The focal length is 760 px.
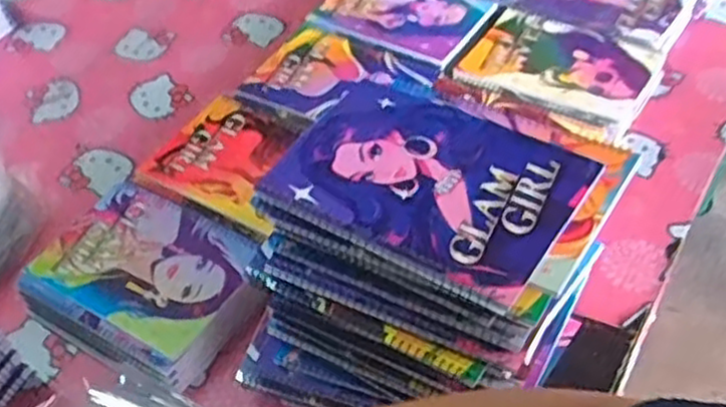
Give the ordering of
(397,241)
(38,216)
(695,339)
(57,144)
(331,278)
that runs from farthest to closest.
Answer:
1. (695,339)
2. (57,144)
3. (38,216)
4. (331,278)
5. (397,241)

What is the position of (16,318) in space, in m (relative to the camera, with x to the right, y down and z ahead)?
(-0.350, 0.115, 0.736)

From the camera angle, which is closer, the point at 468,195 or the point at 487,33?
the point at 468,195

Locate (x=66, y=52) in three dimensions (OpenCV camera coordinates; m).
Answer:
(-0.424, -0.213, 1.090)

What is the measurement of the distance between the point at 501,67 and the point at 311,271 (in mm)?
488

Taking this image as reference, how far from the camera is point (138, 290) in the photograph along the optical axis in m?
0.712

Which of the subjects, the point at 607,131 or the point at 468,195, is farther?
the point at 607,131

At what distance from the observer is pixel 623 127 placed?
35.47 inches

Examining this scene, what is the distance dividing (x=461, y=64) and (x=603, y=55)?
181 mm

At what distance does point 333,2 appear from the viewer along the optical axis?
1.062 m

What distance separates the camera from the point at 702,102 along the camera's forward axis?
0.997 metres

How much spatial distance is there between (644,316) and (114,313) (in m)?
0.506

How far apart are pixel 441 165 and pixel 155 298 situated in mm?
316

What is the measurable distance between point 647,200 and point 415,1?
416mm

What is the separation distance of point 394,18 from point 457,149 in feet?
1.706

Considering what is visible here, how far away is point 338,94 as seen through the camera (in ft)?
2.973

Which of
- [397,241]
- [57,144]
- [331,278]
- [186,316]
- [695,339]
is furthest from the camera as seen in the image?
[695,339]

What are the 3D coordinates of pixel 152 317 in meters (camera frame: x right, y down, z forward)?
(-0.197, 0.106, 0.689)

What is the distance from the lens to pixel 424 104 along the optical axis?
609mm

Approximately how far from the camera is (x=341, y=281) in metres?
0.549

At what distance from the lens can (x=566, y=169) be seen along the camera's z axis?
0.559m

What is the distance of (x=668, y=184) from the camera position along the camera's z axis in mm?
886

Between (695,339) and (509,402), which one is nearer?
(509,402)
